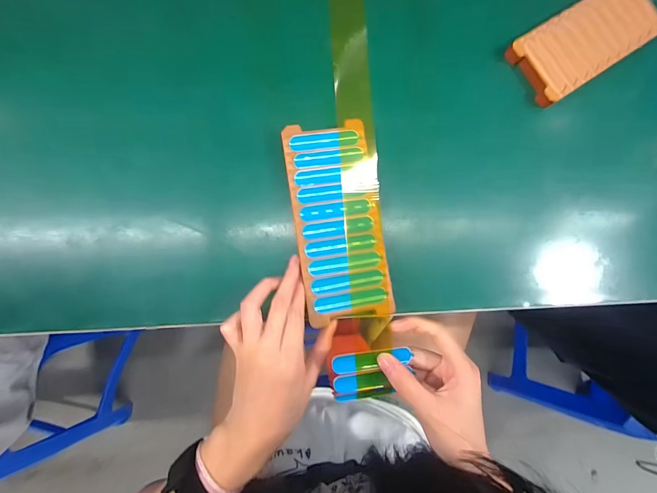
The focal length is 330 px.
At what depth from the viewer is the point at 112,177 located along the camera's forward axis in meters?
0.300

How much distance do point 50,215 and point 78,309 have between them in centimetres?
8.4

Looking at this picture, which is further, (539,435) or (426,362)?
(539,435)

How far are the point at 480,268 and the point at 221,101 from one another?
295 mm

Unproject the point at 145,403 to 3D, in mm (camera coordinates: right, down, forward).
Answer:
(-493, 425, 948)

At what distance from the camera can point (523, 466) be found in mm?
1151

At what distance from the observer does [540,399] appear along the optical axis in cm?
84.0

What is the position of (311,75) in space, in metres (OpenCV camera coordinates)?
(-0.016, -0.170, 0.325)

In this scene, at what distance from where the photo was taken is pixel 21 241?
0.291 meters

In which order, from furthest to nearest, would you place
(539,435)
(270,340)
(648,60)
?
1. (539,435)
2. (648,60)
3. (270,340)

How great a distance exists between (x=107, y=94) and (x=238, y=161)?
125 mm

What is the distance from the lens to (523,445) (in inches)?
45.44

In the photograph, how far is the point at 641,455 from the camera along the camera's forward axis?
2.934ft

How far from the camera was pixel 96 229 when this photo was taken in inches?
11.62

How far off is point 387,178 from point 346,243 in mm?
74

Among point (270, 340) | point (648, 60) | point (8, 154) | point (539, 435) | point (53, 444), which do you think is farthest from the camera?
point (539, 435)

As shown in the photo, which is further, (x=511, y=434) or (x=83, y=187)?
(x=511, y=434)

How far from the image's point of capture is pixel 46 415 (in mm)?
822

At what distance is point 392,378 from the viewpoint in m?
0.250

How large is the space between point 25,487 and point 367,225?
3.674ft

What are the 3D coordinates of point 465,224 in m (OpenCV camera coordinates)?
(0.134, -0.021, 0.316)

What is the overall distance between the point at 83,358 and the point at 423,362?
943mm
